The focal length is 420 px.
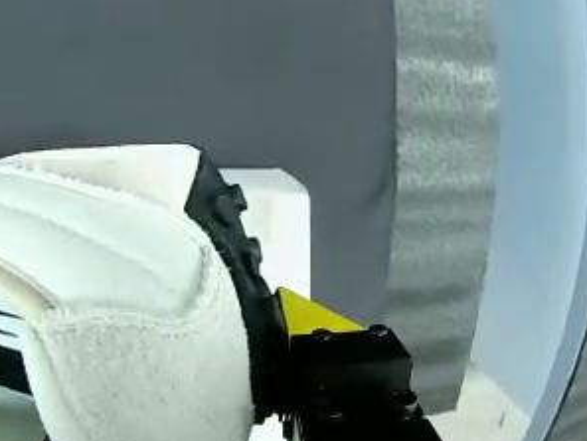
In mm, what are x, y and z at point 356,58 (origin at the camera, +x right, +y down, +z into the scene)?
(63, -150, 371)

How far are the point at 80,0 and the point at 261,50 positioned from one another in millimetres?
186

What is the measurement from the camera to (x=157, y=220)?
0.08 meters

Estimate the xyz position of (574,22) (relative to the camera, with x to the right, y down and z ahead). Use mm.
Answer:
(410, -246, 444)

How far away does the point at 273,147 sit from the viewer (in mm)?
377

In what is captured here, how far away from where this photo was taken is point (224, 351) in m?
0.08

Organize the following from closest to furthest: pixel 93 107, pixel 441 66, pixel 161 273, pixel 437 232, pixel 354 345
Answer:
pixel 161 273, pixel 354 345, pixel 93 107, pixel 441 66, pixel 437 232

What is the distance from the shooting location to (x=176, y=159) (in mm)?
115

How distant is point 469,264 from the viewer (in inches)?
17.36

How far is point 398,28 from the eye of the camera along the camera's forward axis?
37.2 centimetres

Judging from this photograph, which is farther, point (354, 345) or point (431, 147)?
point (431, 147)

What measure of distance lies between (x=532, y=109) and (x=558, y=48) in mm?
102

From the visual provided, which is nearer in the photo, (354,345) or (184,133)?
(354,345)

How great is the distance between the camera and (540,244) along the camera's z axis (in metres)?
0.57

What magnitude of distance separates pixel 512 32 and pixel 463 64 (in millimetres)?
257

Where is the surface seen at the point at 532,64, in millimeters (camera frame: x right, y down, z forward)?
(372, -212, 528)

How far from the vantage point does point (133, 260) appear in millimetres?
71

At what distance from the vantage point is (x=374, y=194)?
1.319 feet

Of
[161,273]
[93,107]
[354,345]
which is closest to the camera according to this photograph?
[161,273]

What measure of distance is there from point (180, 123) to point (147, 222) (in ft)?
0.99

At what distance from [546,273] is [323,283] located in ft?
1.31

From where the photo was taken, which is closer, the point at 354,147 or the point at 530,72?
the point at 354,147

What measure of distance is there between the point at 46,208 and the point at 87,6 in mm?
351
